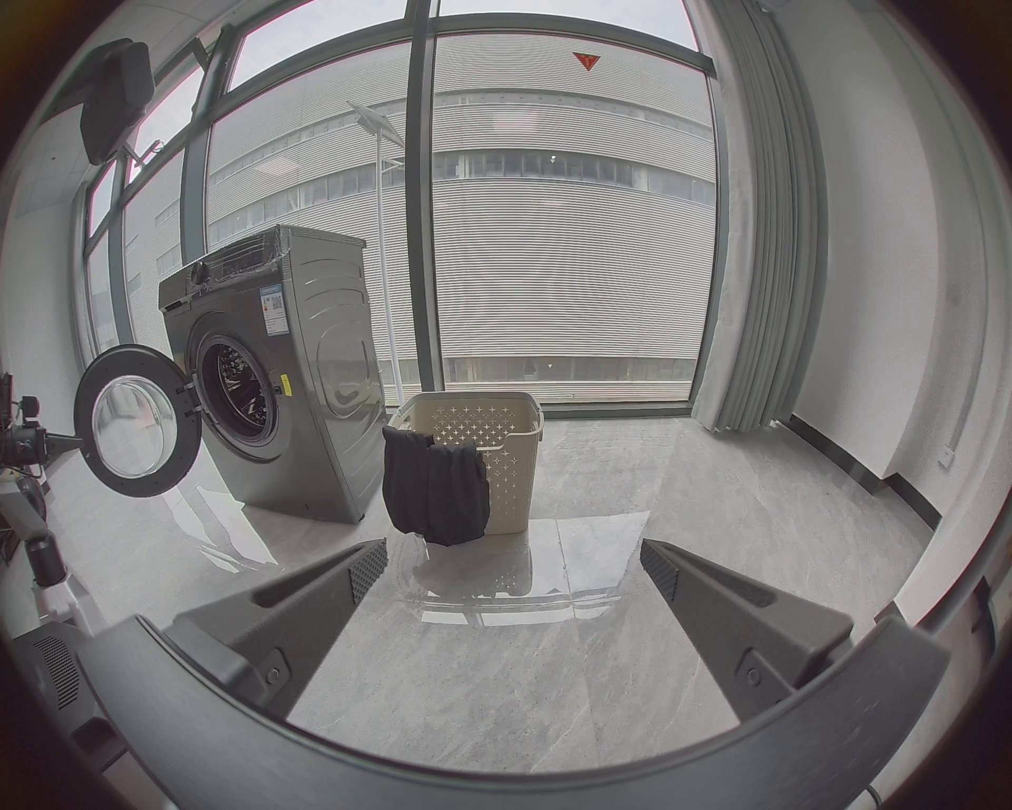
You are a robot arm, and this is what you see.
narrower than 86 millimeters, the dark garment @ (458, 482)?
No
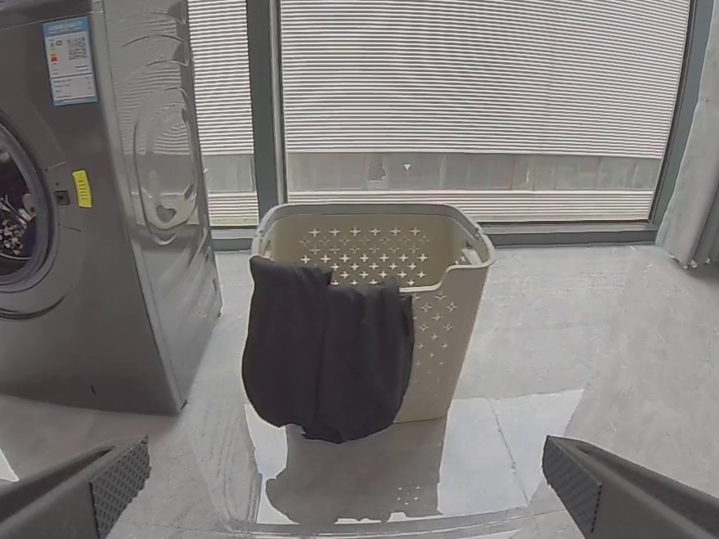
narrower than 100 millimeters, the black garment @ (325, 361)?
No
